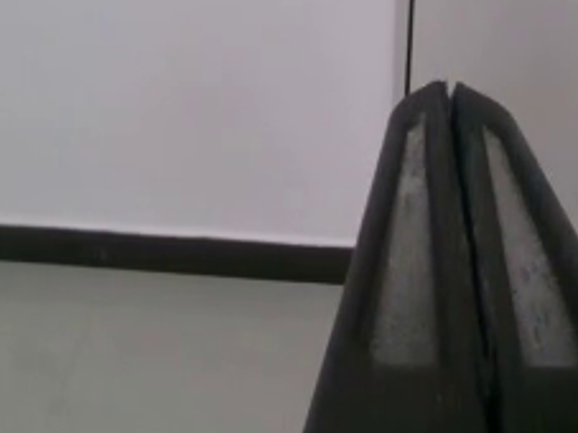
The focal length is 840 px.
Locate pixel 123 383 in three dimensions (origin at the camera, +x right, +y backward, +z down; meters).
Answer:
(-0.179, -0.969, 0.183)

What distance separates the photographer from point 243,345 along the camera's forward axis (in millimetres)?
989

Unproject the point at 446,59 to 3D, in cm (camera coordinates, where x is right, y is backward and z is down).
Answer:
(9.5, -49.1, -9.4)

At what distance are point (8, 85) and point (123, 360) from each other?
0.328 metres

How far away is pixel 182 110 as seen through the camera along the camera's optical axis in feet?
2.911

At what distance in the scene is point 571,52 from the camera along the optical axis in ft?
1.574

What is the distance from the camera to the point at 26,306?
103.9 cm

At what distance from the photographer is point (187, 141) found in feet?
3.018

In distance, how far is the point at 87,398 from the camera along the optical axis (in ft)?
3.142

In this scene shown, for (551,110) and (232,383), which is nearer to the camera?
(551,110)

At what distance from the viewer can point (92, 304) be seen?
103.5 centimetres

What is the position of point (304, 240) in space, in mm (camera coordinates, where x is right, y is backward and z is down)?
(21, -1005, 28)

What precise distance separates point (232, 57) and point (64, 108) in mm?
201

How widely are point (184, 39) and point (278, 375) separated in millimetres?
387

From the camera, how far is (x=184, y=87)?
864 mm

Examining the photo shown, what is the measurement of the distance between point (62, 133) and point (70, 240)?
0.541 feet

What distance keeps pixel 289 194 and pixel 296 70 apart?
7.02 inches

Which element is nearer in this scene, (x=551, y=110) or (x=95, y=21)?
(x=551, y=110)

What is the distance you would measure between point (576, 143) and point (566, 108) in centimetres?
3.2

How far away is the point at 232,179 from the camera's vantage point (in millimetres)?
950
